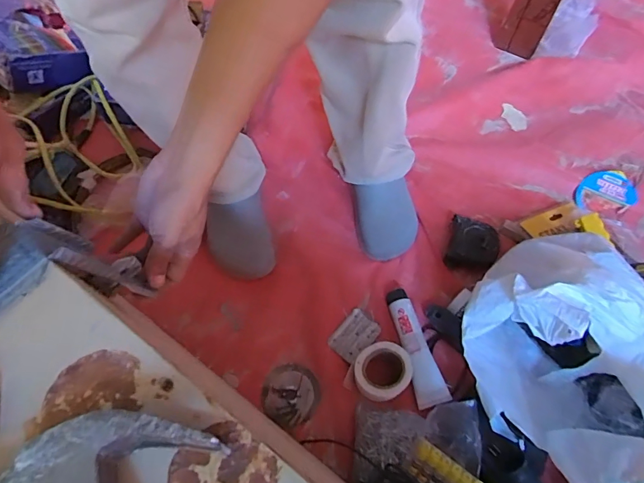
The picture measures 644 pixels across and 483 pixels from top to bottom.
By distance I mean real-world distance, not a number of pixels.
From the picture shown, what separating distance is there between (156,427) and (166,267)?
0.721 ft

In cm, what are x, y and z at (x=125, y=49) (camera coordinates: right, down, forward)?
(-18.6, -18.1, 39.5)

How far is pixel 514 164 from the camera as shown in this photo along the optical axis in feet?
2.560

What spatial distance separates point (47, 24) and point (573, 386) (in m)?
1.167

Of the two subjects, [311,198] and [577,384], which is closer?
[577,384]

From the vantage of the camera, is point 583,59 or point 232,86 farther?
point 583,59

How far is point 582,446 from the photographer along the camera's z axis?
0.493 meters

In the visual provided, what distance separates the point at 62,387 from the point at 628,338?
1.909 ft

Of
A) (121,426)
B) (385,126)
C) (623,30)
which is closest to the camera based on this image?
(121,426)

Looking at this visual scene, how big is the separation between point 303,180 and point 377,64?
364 mm

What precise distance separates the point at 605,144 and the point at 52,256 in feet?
2.992

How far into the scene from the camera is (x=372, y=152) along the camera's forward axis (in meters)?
0.571

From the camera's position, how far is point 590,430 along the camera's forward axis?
0.514m

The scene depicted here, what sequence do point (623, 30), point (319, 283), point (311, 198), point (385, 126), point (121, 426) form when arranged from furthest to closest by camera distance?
1. point (623, 30)
2. point (311, 198)
3. point (319, 283)
4. point (385, 126)
5. point (121, 426)

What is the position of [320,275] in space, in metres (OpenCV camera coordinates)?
(-0.002, 0.058, 0.705)

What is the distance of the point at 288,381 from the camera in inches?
24.66

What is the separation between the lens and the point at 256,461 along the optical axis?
0.718ft

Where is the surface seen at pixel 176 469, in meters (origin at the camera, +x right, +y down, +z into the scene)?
(-0.076, 0.119, 0.218)

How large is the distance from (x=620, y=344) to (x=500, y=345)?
137 millimetres

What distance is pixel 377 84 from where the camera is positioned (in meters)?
0.466

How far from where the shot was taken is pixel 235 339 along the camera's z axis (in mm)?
665

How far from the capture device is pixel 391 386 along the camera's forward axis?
57.5 cm

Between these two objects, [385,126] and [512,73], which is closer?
[385,126]
